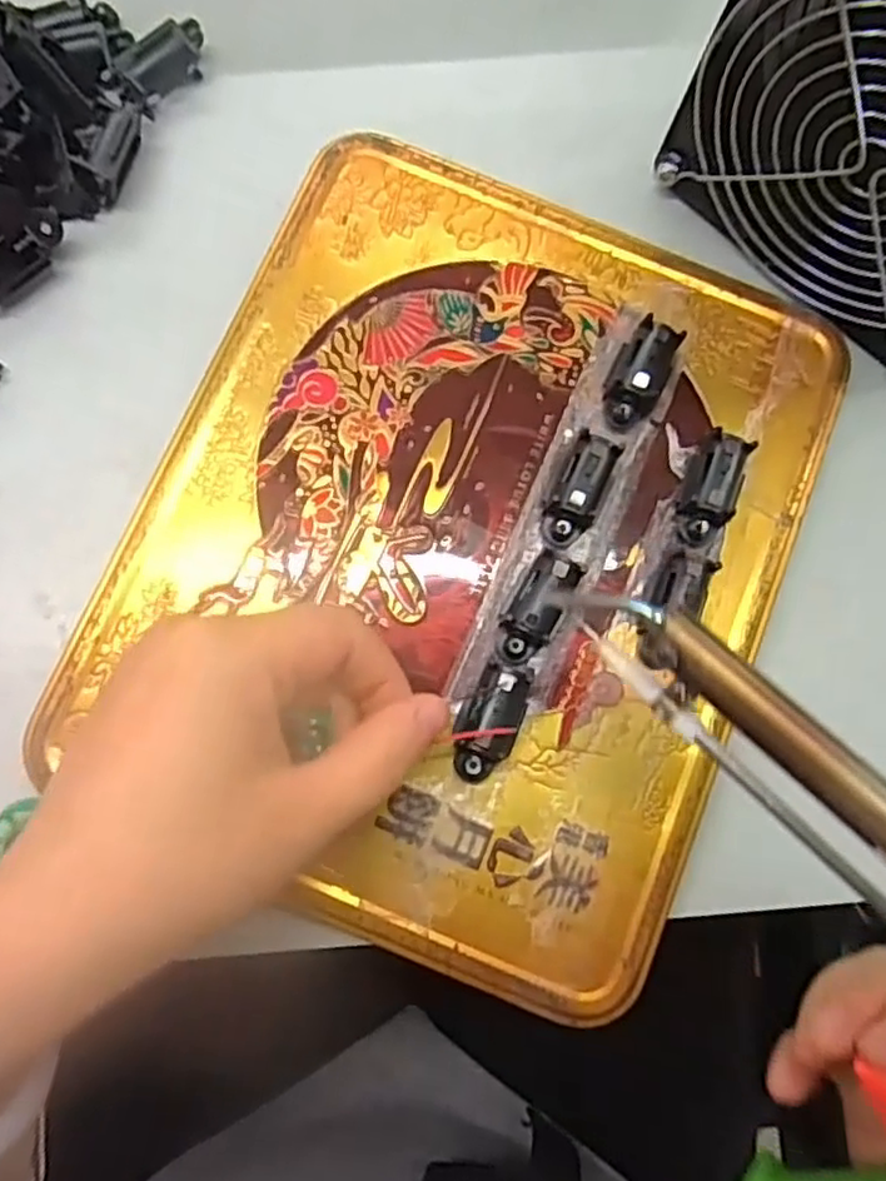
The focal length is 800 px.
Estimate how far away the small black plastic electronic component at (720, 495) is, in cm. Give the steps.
Endpoints: (727, 433), (691, 546)
True size ≈ 3.7 cm
Apparent size = sqrt((727 - 691)^2 + (546 - 433)^2) = 119 px
Distance from the camera = focal length * true size / apparent size = 800 * 3.7 / 119 = 24.9 cm
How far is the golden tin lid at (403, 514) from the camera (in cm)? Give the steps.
Endpoints: (610, 228), (313, 917)
True size ≈ 23.0 cm
Apparent size = sqrt((610 - 313)^2 + (917 - 228)^2) = 750 px
Distance from the camera = focal length * true size / apparent size = 800 * 23.0 / 750 = 24.5 cm
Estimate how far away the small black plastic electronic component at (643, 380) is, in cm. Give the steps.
Endpoints: (665, 325), (612, 427)
True size ≈ 3.7 cm
Apparent size = sqrt((665 - 612)^2 + (427 - 325)^2) = 115 px
Distance from the camera = focal length * true size / apparent size = 800 * 3.7 / 115 = 25.7 cm
